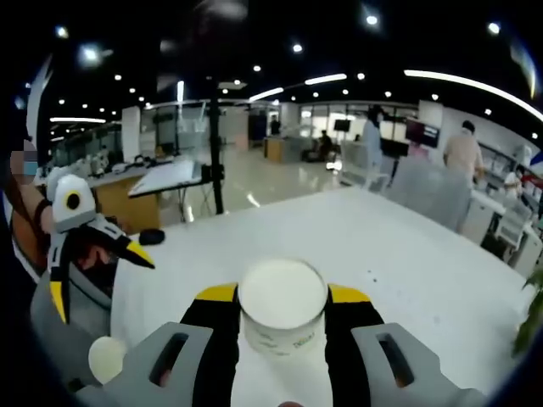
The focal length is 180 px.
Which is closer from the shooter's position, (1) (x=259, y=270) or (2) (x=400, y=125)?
(1) (x=259, y=270)

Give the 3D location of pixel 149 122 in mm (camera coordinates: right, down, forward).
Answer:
(-4493, -2895, 4466)

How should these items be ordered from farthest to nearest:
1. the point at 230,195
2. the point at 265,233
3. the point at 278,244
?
the point at 230,195, the point at 265,233, the point at 278,244

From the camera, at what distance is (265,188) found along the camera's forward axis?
3218 mm

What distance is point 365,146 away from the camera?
1695mm

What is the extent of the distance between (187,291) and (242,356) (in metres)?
0.185

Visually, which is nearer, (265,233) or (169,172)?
(265,233)

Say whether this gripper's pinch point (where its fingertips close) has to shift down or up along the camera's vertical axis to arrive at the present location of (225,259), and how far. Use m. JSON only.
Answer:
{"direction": "down", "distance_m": 0.076}

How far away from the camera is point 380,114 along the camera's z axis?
2071 mm

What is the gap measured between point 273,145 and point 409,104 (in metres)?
4.248

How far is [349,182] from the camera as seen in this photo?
2.072 metres

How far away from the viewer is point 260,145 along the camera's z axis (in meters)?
5.560

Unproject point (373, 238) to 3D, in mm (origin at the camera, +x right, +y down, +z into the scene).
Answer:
(306, 105, 531)

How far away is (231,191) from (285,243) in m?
2.719

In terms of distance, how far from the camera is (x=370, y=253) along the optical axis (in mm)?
458

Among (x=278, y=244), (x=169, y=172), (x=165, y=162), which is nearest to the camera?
(x=278, y=244)

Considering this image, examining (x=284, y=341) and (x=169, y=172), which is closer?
(x=284, y=341)

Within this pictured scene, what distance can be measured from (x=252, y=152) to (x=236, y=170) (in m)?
1.599

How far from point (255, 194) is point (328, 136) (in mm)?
3371

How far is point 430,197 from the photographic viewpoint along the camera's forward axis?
66.9 centimetres

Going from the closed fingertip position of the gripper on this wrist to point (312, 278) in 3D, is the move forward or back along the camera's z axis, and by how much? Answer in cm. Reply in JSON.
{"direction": "back", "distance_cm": 3.1}

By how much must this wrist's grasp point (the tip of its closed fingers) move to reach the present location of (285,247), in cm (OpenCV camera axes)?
(0.2, 5.6, 35.9)

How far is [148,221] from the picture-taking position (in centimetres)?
148.2

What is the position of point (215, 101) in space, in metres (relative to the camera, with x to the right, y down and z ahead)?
(-0.231, -0.371, 0.526)

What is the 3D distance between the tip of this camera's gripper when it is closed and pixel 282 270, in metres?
0.034

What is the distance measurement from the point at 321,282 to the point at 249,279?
41mm

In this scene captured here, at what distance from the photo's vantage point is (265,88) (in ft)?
16.149
